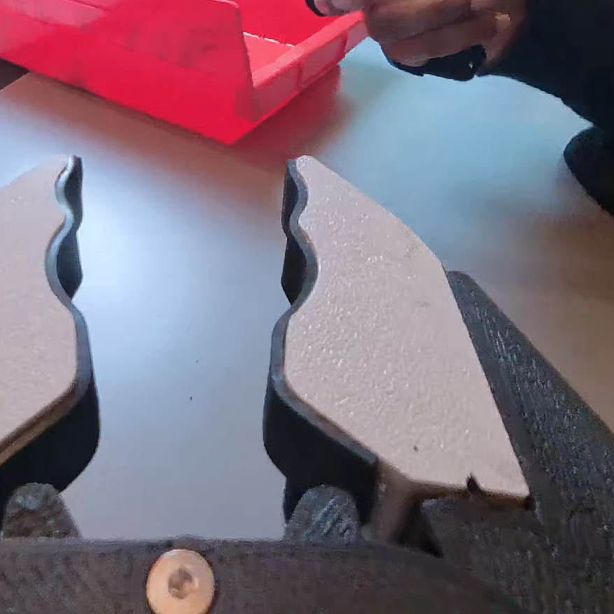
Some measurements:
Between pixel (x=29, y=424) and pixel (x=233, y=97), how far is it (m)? It comes to 0.32 meters.
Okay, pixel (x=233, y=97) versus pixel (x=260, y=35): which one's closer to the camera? Pixel (x=233, y=97) sits closer.
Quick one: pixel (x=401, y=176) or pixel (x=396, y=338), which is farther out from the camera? pixel (x=401, y=176)
